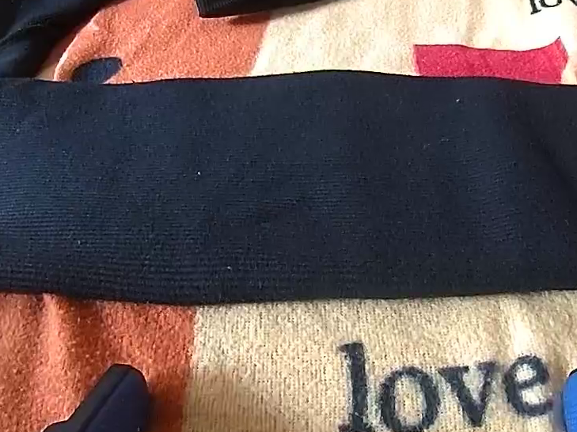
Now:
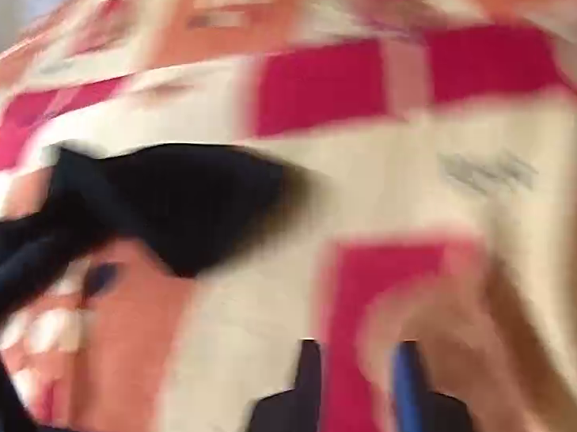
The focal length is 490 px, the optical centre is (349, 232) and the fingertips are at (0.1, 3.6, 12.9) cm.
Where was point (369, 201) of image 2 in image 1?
[443, 9]
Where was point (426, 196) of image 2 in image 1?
[502, 15]
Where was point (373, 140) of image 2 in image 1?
out of view
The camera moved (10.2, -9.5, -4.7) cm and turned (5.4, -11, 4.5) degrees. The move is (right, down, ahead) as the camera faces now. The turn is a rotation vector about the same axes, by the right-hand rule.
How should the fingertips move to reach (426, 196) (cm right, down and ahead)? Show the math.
Same point in image 1: (502, 15)
Lens distortion: too large to triangulate
Depth by eye: about 31.0 cm
Right of the camera = (x - centre x) * depth / focal length = (426 - 349) * 31.0 / 490 = 4.9 cm
Down from the camera = (y - centre y) * depth / focal length = (196 - 232) * 31.0 / 490 = -2.3 cm
Offset = (right, down, depth) - fingertips = (4.9, -2.3, 31.0) - (0.1, 3.6, 12.9) = (4.8, -5.9, 18.1) cm
Between the fingers? no
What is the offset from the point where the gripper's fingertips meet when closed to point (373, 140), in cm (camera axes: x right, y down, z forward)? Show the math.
Same point in image 1: out of view, so can't triangulate
Depth by eye: about 33.8 cm
Right of the camera = (x - centre x) * depth / focal length = (373 - 349) * 33.8 / 490 = 1.7 cm
Down from the camera = (y - centre y) * depth / focal length = (140 - 232) * 33.8 / 490 = -6.3 cm
Offset = (right, down, depth) - fingertips = (1.7, -6.3, 33.8) - (0.1, 3.6, 12.9) = (1.6, -9.9, 20.9) cm
Between the fingers? no
